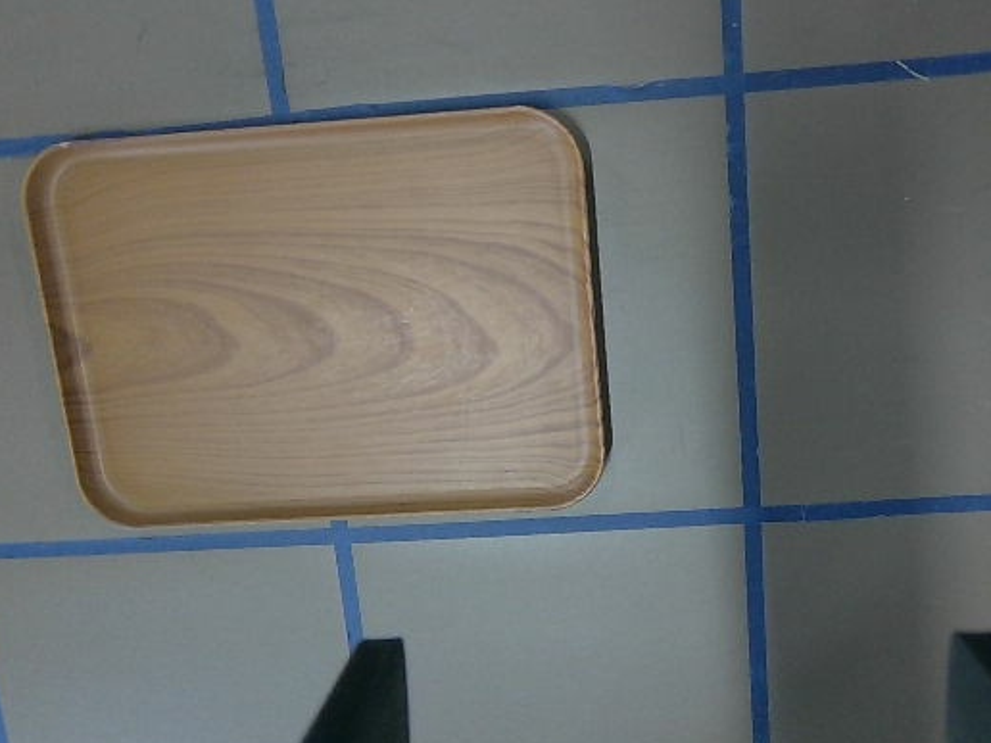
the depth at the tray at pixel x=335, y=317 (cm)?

In camera coordinates, the tray at pixel x=335, y=317 has a depth of 50.5 cm.

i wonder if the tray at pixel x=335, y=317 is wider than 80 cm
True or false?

False

